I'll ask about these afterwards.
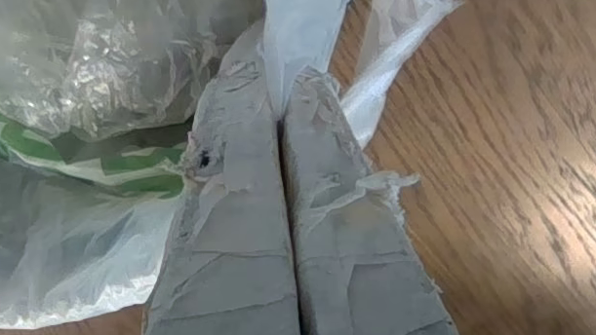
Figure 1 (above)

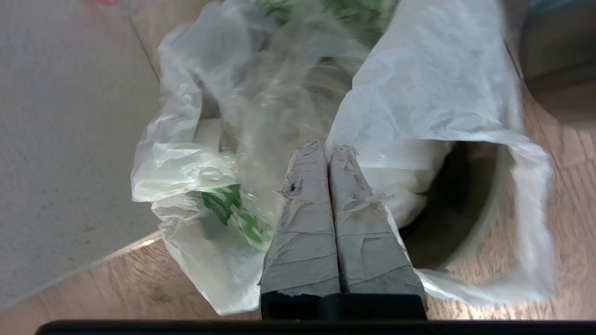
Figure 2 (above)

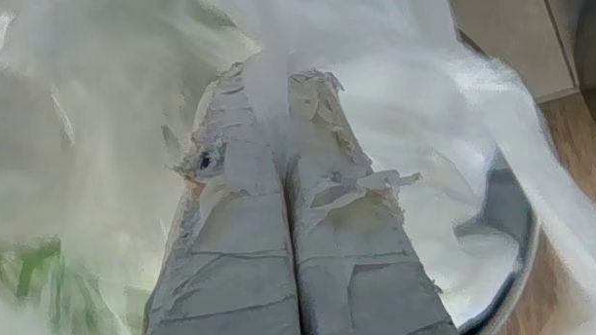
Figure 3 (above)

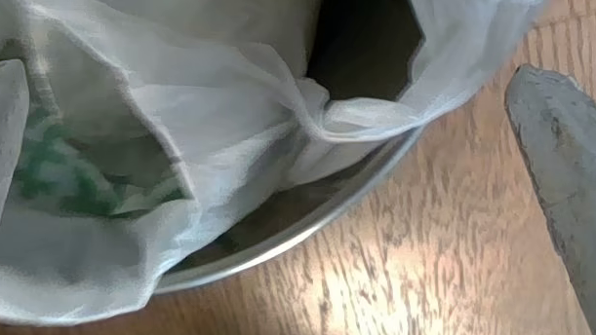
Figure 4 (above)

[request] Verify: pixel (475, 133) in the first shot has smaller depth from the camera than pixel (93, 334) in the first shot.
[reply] yep
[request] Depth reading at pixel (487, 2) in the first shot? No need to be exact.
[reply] About 42 centimetres.
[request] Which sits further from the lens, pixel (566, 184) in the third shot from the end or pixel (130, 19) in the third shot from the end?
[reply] pixel (130, 19) in the third shot from the end
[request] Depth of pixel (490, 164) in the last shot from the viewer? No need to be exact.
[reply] That's 49 centimetres.
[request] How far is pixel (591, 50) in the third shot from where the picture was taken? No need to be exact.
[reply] Estimated at 53 centimetres.
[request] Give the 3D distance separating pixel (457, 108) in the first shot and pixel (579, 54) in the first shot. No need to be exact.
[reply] Somewhere around 8 centimetres.
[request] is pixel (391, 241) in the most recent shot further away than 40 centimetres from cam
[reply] yep
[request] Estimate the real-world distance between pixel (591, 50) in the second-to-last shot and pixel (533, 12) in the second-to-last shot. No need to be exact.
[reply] About 6 centimetres.
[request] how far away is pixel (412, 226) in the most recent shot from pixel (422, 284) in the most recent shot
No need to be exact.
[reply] Roughly 5 centimetres.
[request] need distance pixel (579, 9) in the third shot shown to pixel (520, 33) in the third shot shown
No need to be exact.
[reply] Estimated: 5 centimetres.
